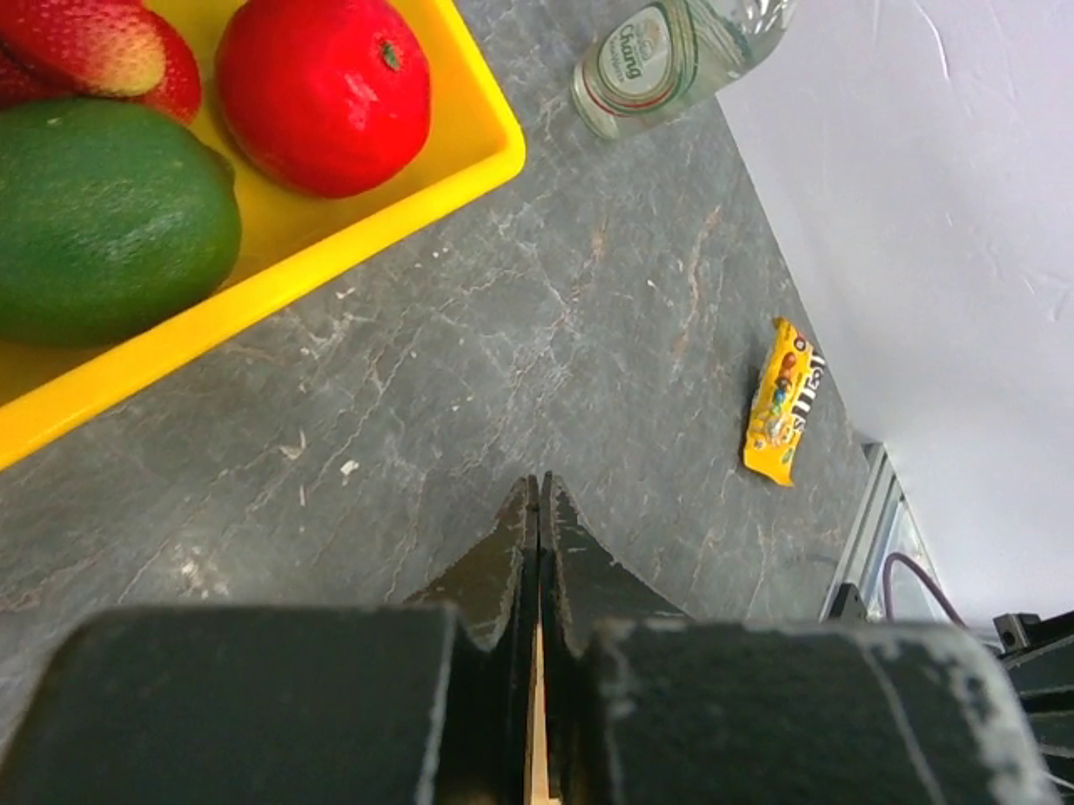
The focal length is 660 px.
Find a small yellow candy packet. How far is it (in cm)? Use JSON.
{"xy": [792, 376], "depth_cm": 52.1}
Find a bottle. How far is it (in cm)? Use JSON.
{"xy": [677, 51], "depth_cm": 37.6}
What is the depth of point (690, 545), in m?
0.439
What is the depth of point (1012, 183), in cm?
54.1
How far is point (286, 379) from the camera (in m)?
0.261
